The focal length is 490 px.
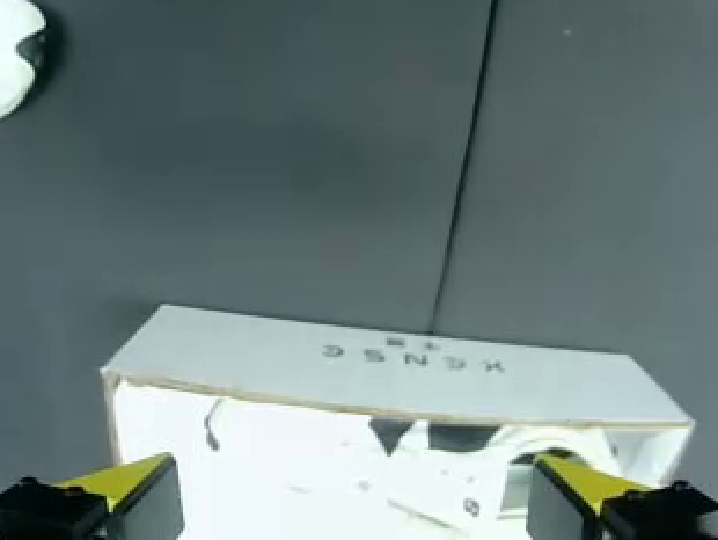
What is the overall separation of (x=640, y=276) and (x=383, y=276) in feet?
0.662

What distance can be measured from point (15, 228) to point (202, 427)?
23.5cm

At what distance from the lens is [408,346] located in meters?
0.331

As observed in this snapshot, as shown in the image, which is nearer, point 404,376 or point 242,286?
point 404,376

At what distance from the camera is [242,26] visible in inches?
11.31

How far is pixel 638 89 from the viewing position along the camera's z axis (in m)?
0.295

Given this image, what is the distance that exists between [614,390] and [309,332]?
8.64 inches

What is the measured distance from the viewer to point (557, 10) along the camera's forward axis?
0.281 meters

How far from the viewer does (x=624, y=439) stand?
0.892ft

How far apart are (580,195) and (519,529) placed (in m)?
0.236

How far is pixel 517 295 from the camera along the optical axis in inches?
13.40

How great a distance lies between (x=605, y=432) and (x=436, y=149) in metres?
0.213

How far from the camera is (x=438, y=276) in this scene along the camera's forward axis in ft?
1.103

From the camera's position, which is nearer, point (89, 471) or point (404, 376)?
point (404, 376)

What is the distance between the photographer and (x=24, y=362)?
36.0 centimetres

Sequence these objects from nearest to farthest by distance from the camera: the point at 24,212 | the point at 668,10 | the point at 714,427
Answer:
1. the point at 668,10
2. the point at 24,212
3. the point at 714,427

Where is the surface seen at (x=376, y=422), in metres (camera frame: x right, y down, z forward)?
(0.011, 0.096, 0.298)

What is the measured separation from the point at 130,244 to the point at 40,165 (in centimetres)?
10.0

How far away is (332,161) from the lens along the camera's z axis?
314mm

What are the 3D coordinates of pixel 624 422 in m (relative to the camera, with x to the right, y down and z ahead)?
(0.168, 0.096, 0.266)

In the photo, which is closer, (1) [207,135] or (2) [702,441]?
(1) [207,135]

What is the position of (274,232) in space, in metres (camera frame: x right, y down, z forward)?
(-0.057, -0.025, 0.328)

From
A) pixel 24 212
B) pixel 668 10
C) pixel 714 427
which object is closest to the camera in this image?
pixel 668 10
